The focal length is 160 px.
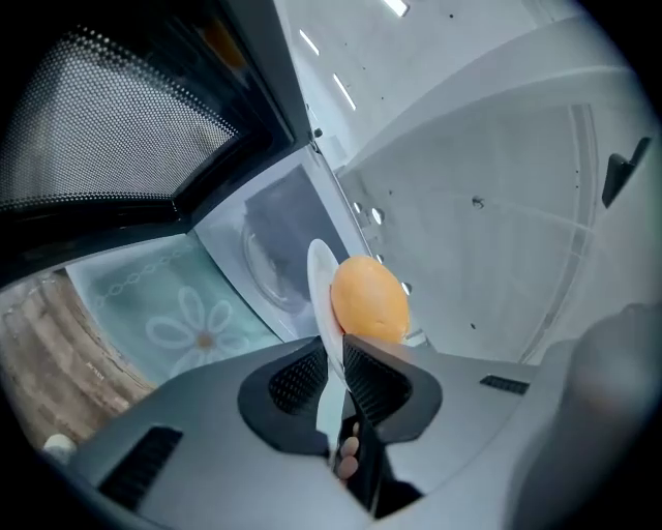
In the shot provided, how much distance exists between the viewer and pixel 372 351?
0.08 meters

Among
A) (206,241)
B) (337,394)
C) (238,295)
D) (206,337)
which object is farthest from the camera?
(337,394)

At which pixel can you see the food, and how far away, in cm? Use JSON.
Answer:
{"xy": [369, 301], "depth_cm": 11.7}

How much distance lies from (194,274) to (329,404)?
455mm

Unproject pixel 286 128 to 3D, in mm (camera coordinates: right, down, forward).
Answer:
(-46, -132, 125)

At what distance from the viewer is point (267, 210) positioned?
22.3 centimetres

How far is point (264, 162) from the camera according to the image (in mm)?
164

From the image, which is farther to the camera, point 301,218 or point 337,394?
point 337,394

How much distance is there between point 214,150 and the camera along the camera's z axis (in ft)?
0.39

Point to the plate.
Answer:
[321,294]

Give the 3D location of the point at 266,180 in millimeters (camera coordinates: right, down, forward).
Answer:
(-92, -114, 197)

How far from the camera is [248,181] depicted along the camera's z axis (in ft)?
0.63

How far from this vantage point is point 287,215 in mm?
227

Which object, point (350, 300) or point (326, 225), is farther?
point (326, 225)

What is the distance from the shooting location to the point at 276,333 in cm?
30.2

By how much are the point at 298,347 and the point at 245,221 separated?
218 millimetres

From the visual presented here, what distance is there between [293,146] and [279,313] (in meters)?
0.29

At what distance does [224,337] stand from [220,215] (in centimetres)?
19.4

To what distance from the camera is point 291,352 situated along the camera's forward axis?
0.263 feet
